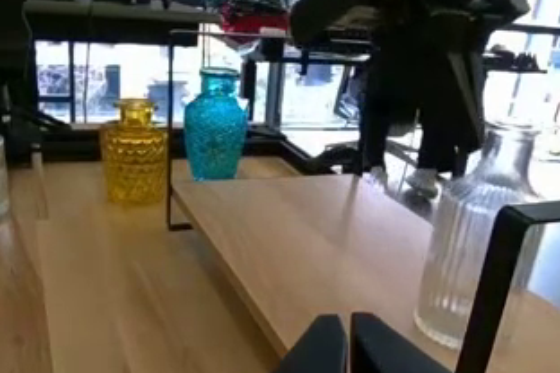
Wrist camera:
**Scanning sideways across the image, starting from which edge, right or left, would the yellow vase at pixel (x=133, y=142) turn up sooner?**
left

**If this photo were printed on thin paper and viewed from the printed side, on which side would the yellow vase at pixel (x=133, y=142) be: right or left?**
left

